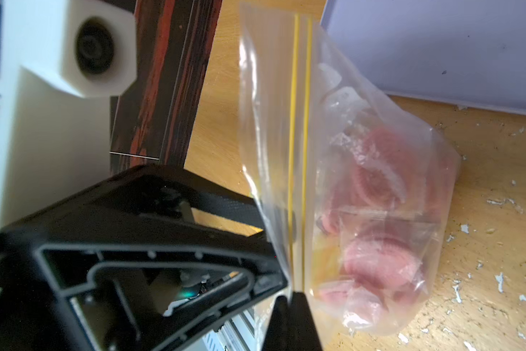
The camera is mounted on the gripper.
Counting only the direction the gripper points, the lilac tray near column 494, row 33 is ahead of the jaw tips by 6 inches.
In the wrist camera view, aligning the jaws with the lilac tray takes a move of 6 inches to the right and 4 inches up.
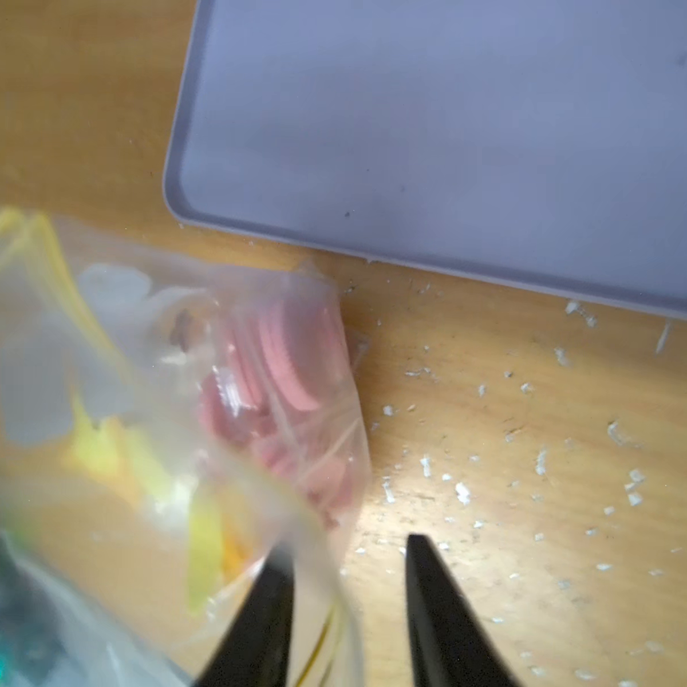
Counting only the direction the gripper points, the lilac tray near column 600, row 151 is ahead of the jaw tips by 6 inches.
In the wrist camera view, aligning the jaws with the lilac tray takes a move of 5 inches to the right and 3 inches up.
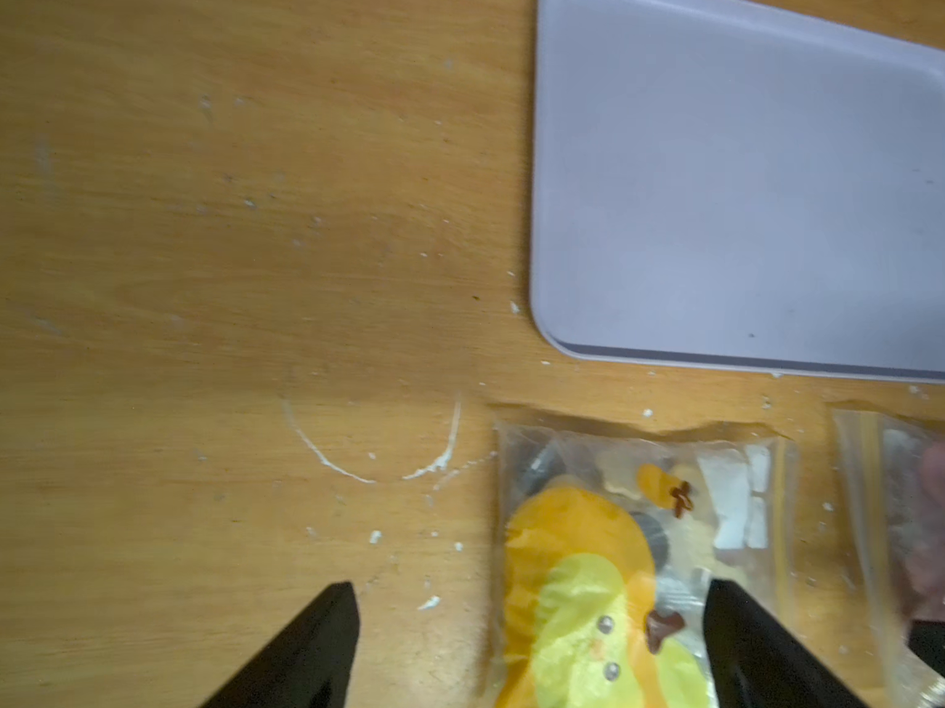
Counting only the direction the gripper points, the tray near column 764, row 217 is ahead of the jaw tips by 10 inches.
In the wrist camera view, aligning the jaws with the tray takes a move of 7 inches to the right and 2 inches up.
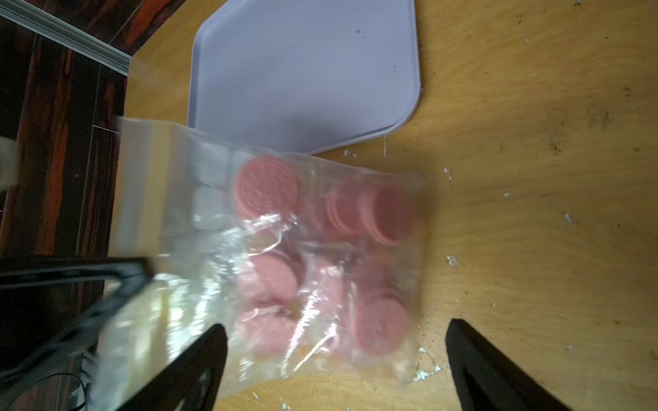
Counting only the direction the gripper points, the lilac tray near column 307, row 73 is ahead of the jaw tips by 10 inches.
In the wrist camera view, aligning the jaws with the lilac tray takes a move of 1 inch to the left and 4 inches up.
